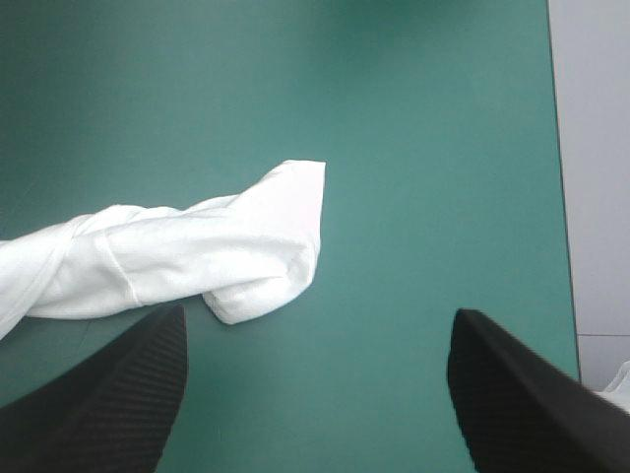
Operator: quick check: the T-shirt at x=197, y=255 left or right of the tool tip
Robot: Left.
Operator: What's the z-distance of the T-shirt at x=197, y=255 from the camera (inches)?
Robot: 12.4 inches.
